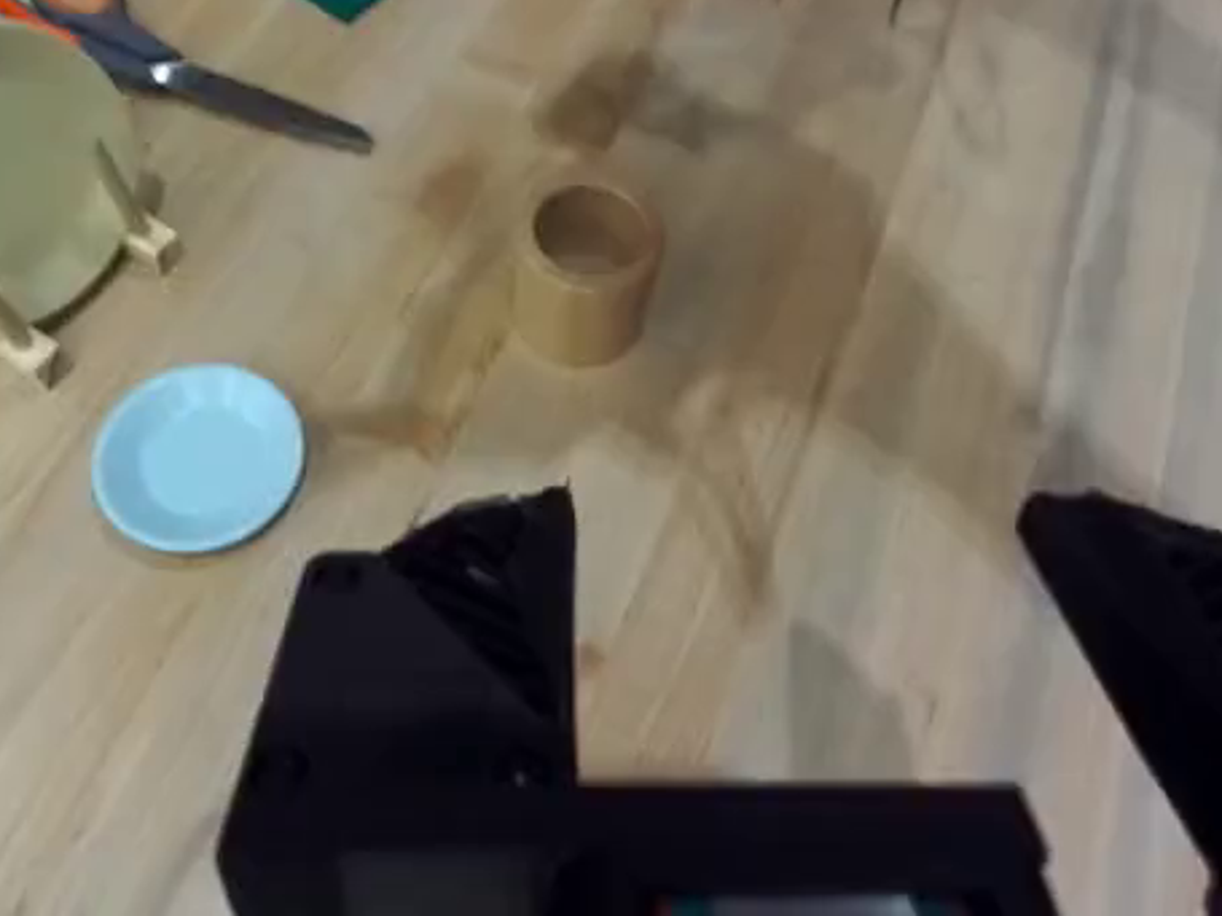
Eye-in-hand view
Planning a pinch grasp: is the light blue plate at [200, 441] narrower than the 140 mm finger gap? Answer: Yes.
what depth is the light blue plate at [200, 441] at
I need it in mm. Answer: 387 mm.
